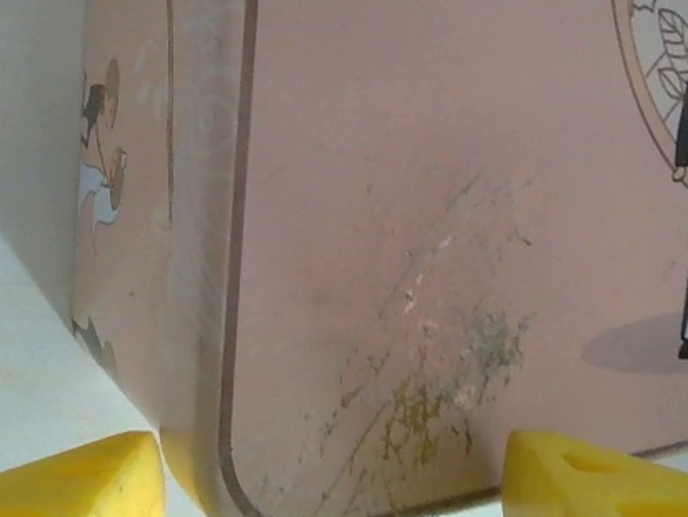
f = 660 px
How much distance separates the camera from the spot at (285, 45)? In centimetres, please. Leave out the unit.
7.3
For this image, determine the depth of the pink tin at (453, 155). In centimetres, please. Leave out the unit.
9.1
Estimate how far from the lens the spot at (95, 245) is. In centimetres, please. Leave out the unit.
12.4
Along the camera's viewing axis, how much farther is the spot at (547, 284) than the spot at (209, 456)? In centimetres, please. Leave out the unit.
2.8
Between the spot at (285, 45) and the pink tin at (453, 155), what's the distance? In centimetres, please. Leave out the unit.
3.0
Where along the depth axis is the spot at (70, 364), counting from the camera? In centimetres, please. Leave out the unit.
14.5
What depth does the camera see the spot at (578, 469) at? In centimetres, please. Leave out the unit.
8.1
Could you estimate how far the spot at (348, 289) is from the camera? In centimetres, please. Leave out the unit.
8.1
